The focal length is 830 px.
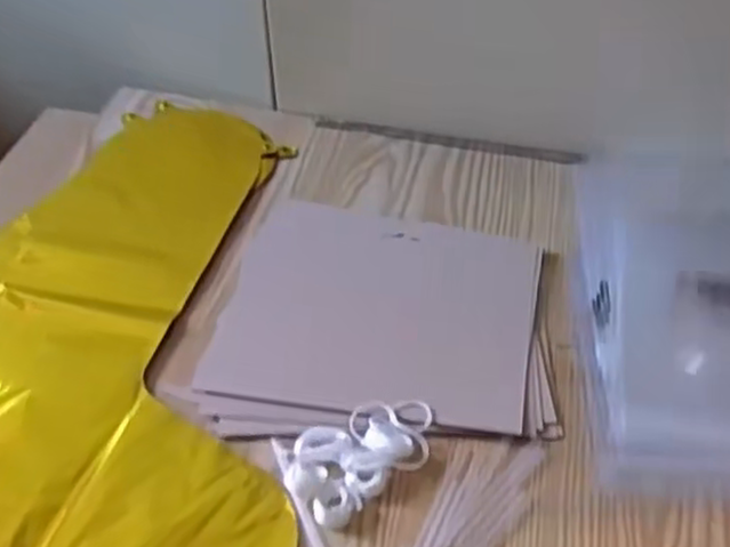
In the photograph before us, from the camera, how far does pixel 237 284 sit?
1.868 feet

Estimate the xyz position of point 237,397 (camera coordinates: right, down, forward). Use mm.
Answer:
(-72, 73, 501)

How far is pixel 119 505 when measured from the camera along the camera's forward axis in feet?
1.475

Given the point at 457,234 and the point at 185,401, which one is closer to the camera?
the point at 185,401

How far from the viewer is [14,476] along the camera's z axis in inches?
18.11

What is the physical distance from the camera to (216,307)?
21.88 inches

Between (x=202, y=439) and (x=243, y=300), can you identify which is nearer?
(x=202, y=439)

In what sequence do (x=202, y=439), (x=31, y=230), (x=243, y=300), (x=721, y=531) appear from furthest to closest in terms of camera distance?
(x=31, y=230)
(x=243, y=300)
(x=202, y=439)
(x=721, y=531)

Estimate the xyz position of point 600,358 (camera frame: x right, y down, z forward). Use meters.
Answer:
(0.152, 0.054, 0.518)

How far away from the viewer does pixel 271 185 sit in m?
0.653

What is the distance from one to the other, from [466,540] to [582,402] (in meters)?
0.118

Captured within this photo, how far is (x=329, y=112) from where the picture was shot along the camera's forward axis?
2.355 feet

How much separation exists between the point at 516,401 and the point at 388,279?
132 mm

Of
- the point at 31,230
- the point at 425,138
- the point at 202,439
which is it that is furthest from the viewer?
the point at 425,138

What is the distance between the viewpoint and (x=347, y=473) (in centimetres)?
45.1

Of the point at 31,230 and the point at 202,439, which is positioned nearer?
the point at 202,439

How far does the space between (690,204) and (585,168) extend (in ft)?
0.291

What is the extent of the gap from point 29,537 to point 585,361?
1.065 ft

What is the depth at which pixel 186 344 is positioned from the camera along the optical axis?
0.534 metres

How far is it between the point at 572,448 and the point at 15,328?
351mm

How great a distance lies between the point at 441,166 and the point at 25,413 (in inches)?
13.72

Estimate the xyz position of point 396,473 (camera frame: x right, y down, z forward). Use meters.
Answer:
(0.019, 0.109, 0.457)

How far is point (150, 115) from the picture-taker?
0.709 m
